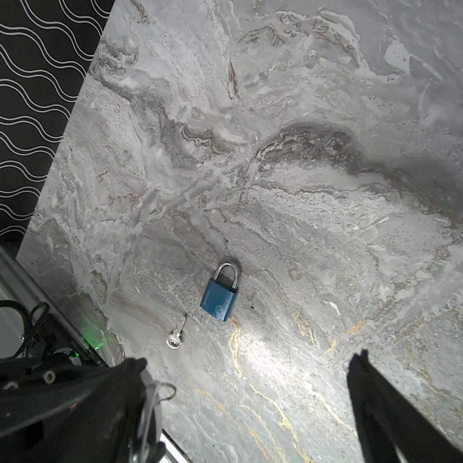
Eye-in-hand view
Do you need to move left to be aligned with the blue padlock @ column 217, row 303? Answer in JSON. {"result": true}
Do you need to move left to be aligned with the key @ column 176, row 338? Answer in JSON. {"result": true}
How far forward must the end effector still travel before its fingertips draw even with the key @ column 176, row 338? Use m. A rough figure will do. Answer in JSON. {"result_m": 0.17}
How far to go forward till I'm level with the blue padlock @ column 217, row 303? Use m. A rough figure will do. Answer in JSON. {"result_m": 0.17}
